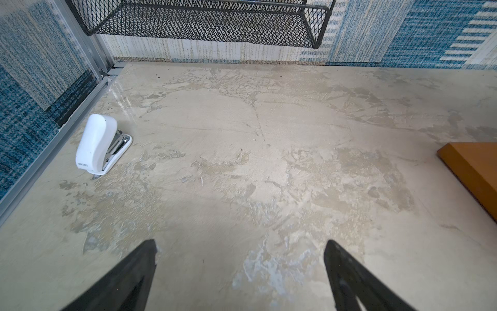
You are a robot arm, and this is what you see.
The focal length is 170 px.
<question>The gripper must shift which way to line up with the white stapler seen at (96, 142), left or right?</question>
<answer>Hmm, left.</answer>
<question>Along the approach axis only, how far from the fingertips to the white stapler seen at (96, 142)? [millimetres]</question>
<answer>It's 107 millimetres.</answer>
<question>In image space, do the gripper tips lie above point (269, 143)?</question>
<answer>No.</answer>
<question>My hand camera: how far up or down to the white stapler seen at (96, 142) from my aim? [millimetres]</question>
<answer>12 millimetres up relative to the gripper axis.</answer>
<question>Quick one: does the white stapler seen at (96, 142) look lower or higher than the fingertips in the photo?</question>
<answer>The white stapler seen at (96, 142) is higher in the photo.</answer>
